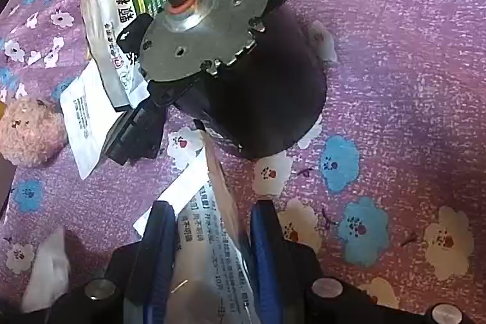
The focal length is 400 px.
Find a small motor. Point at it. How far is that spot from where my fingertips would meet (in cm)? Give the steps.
Where the fingertips would meet: pixel (216, 217), depth ≈ 12.9 cm
Small motor: pixel (223, 54), depth ≈ 12.3 cm
Forward = object depth − fingertip depth = 12.3 − 12.9 = -0.6 cm
Right of the fingertips ≈ 0.2 cm
Down from the fingertips ≈ -5.3 cm
Straight-line distance = √(forward² + right² + down²) = √((-0.6)² + 0.2² + (-5.3)²) = 5.3 cm
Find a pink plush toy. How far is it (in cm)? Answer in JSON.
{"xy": [30, 135], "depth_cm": 23.1}
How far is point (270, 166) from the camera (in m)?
0.155
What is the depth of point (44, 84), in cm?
29.2
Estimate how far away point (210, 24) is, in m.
0.135
